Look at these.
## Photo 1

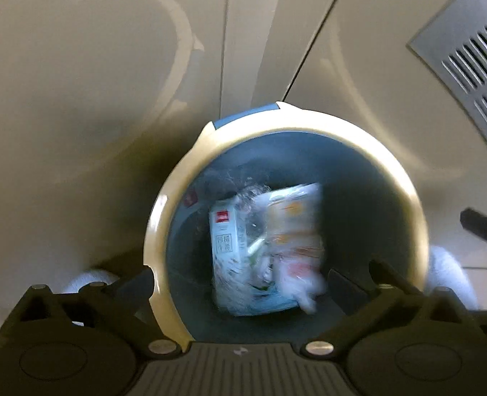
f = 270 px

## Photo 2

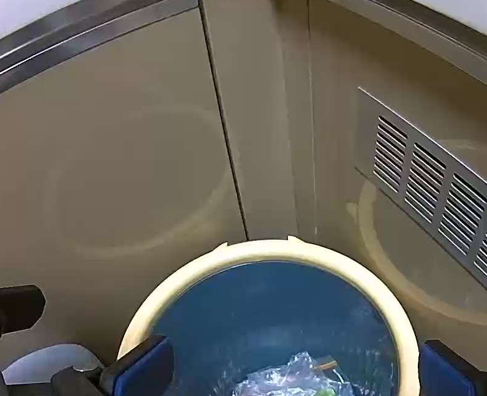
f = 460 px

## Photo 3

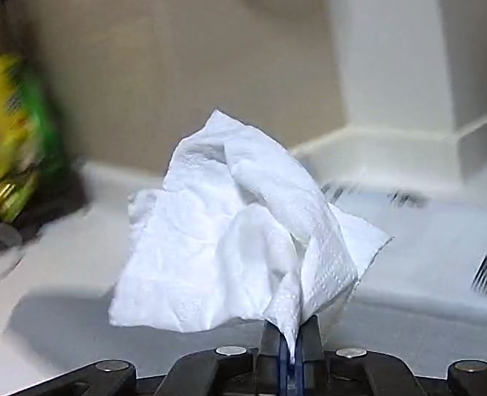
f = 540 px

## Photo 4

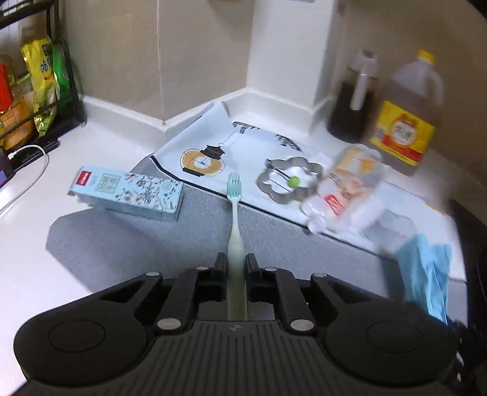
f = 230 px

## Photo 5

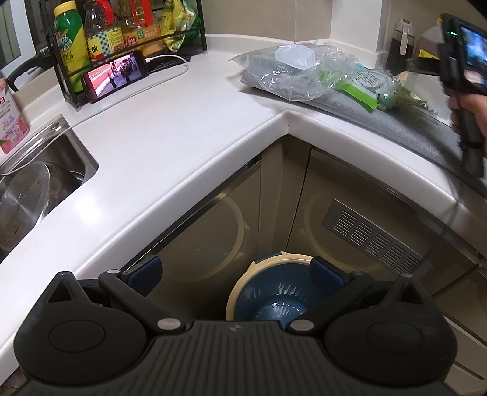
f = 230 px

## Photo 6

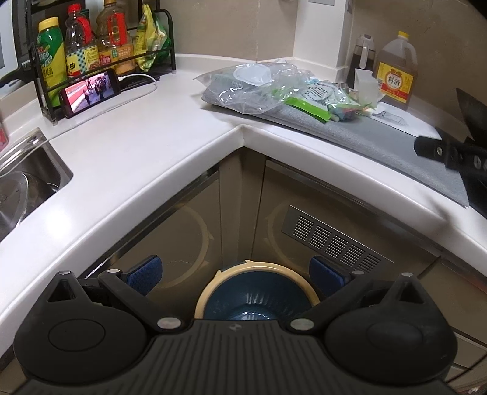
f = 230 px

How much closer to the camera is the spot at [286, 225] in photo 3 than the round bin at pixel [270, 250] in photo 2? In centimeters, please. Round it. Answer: 33cm
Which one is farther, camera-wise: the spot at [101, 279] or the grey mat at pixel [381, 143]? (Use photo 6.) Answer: the grey mat at pixel [381, 143]
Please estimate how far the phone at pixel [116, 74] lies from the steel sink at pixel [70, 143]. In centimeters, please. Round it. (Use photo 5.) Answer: about 21cm
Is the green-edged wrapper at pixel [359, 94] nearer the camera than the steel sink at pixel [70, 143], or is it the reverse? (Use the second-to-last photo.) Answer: the green-edged wrapper
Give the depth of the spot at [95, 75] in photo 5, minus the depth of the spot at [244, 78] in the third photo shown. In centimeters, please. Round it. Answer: -19cm
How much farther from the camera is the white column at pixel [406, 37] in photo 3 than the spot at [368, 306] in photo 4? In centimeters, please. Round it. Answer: 49cm
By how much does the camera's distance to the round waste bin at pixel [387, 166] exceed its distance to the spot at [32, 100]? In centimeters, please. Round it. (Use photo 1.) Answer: about 9cm
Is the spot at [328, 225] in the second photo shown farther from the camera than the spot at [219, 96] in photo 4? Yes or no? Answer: yes
